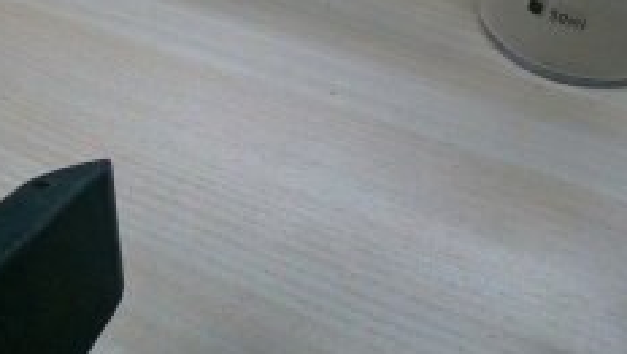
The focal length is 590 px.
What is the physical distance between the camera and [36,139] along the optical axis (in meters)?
0.149

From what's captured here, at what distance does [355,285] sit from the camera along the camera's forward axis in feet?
0.396

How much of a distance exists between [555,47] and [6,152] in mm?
138

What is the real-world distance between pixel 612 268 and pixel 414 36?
79 mm

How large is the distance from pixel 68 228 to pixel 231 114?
0.082 metres

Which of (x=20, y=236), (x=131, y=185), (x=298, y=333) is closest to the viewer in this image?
(x=20, y=236)

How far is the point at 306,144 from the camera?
142 mm

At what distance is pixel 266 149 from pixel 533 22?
0.236ft

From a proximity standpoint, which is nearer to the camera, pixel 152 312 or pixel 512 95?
pixel 152 312

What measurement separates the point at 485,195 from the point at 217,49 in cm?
8.3

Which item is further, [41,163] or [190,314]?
[41,163]

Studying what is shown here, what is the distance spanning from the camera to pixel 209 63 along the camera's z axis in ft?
0.526

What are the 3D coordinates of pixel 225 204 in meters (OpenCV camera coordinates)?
(-0.020, 0.006, 0.134)

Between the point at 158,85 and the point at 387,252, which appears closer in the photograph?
the point at 387,252

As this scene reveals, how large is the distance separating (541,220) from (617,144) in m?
0.029

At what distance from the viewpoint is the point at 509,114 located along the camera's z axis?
142 millimetres

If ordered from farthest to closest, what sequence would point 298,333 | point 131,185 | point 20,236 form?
point 131,185 → point 298,333 → point 20,236

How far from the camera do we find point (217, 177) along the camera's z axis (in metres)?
0.139

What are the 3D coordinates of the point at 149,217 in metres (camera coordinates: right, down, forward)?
(-0.036, 0.009, 0.134)

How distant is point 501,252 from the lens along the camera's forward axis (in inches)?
4.80

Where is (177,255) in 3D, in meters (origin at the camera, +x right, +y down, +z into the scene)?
(-0.029, 0.017, 0.128)

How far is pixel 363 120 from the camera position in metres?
0.145

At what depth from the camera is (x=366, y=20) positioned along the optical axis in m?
0.166
